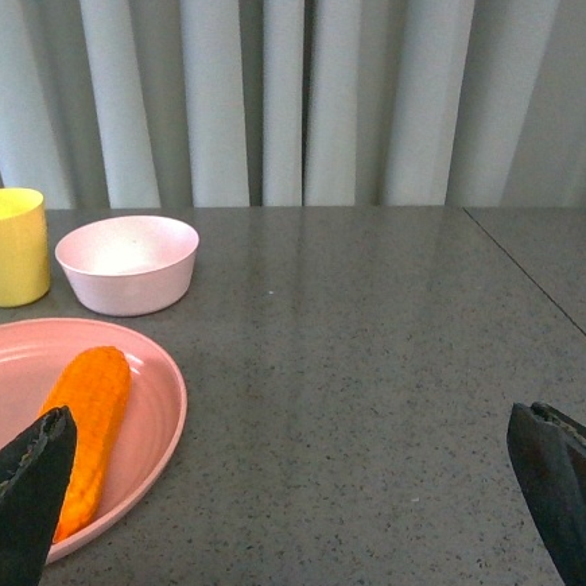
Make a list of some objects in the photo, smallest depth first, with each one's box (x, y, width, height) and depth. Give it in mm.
orange carrot: [39, 346, 92, 197]; 304 mm
pink bowl: [55, 216, 144, 101]; 516 mm

